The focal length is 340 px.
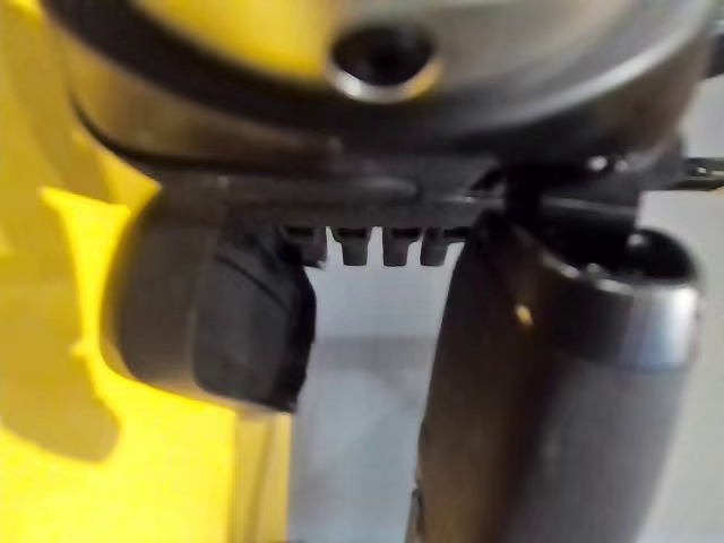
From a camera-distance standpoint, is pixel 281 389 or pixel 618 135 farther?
pixel 281 389

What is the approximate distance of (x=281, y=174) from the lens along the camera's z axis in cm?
5.2

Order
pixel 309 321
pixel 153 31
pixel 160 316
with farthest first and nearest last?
pixel 309 321, pixel 160 316, pixel 153 31

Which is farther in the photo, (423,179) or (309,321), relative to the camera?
(309,321)

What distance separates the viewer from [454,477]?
6.4 centimetres

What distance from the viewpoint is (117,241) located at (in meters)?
0.130

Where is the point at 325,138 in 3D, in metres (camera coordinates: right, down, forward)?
(-0.007, -0.020, 0.046)

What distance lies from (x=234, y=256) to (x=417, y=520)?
90 millimetres

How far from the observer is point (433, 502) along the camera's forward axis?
0.244ft

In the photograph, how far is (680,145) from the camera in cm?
5.5

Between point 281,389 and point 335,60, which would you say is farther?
point 281,389

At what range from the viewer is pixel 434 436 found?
7.2 cm

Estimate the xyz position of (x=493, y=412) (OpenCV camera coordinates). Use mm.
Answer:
(18, 19, 53)

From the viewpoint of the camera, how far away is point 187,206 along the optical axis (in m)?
0.104

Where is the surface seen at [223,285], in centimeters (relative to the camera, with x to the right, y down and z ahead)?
(-4.8, -0.1, 10.6)

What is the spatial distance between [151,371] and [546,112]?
12.4 centimetres

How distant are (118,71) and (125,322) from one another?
0.088 metres

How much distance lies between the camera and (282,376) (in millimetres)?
123

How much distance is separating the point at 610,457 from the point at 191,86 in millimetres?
73

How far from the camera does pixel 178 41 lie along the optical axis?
0.128ft

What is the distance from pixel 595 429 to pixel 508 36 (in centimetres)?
5.0

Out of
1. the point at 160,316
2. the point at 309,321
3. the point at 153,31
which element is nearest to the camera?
the point at 153,31

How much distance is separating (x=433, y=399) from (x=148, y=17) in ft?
0.247
